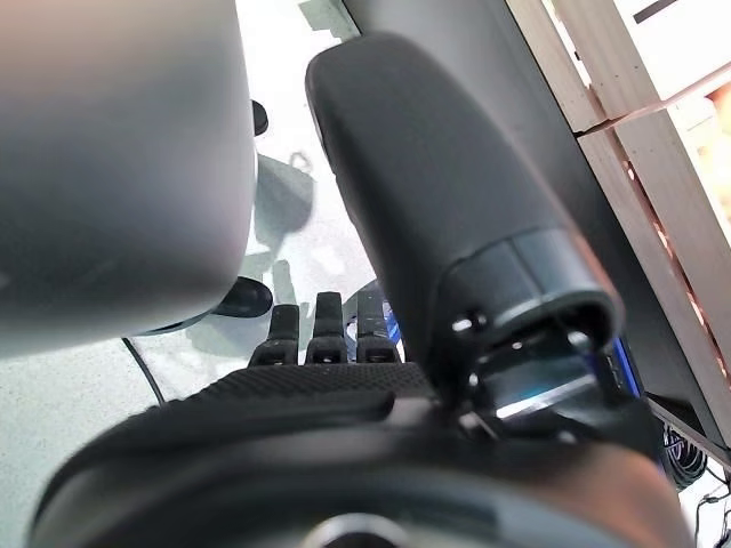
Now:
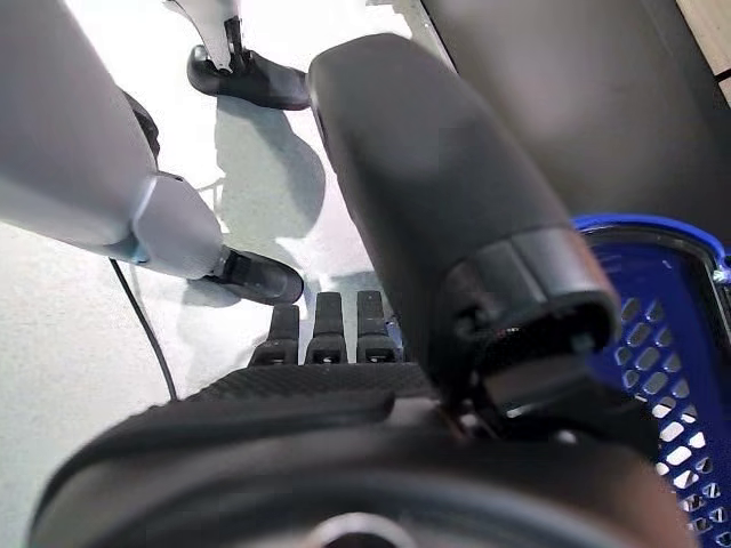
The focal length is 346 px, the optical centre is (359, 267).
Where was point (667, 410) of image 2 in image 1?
hidden
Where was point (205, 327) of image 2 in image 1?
[186, 344]
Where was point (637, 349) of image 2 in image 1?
hidden
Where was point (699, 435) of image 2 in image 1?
hidden
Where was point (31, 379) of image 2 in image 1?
[30, 410]
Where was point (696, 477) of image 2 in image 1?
hidden
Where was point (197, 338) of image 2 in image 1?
[180, 355]
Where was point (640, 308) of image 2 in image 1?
hidden
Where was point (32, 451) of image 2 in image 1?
[42, 473]
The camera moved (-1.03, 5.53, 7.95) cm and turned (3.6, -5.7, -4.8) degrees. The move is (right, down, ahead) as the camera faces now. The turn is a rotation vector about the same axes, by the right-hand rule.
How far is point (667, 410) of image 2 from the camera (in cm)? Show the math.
Same point in image 1: hidden, so can't triangulate
Estimated depth ~ 36.6 cm
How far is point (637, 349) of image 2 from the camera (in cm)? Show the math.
Same point in image 1: hidden, so can't triangulate
Estimated depth ~ 37.6 cm
